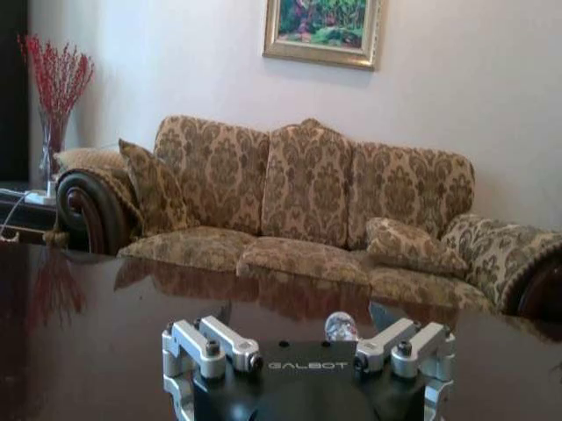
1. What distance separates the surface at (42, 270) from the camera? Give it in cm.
approximately 69.0 centimeters
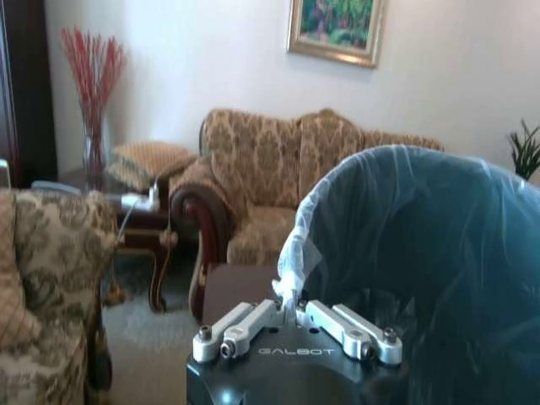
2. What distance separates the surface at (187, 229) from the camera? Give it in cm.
approximately 153.7 centimeters
